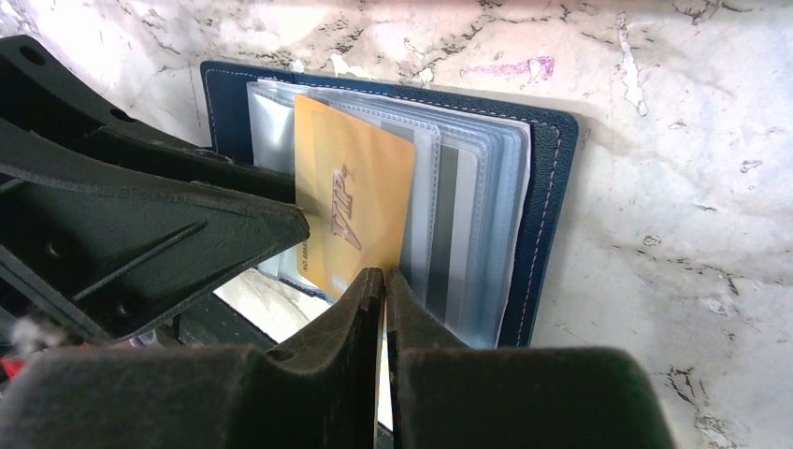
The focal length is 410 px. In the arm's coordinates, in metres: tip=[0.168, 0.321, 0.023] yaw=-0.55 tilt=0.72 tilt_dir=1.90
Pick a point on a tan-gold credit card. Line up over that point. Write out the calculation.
Tan-gold credit card: pixel (353, 159)
Where the gripper would land: (406, 261)
Error right in the picture ≈ -0.014 m
Error up in the picture ≈ 0.042 m
Picture right, in the arm's axes = (cos(yaw), sin(yaw)) = (cos(-0.55), sin(-0.55)) = (0.853, -0.523)
Picture up, in the arm's axes = (-sin(yaw), cos(yaw)) = (0.523, 0.853)
Move = error right × picture right + error up × picture up = -0.014 × (0.853, -0.523) + 0.042 × (0.523, 0.853) = (0.010, 0.043) m
Target = tip + move = (0.168, 0.321) + (0.010, 0.043) = (0.178, 0.364) m
Distance to move = √(0.010² + 0.043²) = 0.044 m
Already lined up (within 0.02 m)? 0.044 ≥ 0.02, so no
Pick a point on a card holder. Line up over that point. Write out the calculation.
Card holder: pixel (226, 77)
Where the gripper would land: (406, 261)
Error right in the picture ≈ -0.087 m
Error up in the picture ≈ 0.067 m
Picture right, in the arm's axes = (cos(yaw), sin(yaw)) = (cos(-0.55), sin(-0.55)) = (0.853, -0.523)
Picture up, in the arm's axes = (-sin(yaw), cos(yaw)) = (0.523, 0.853)
Move = error right × picture right + error up × picture up = -0.087 × (0.853, -0.523) + 0.067 × (0.523, 0.853) = (-0.039, 0.103) m
Target = tip + move = (0.168, 0.321) + (-0.039, 0.103) = (0.129, 0.424) m
Distance to move = √((-0.039)² + 0.103²) = 0.110 m
Already lined up (within 0.02 m)? 0.110 ≥ 0.02, so no
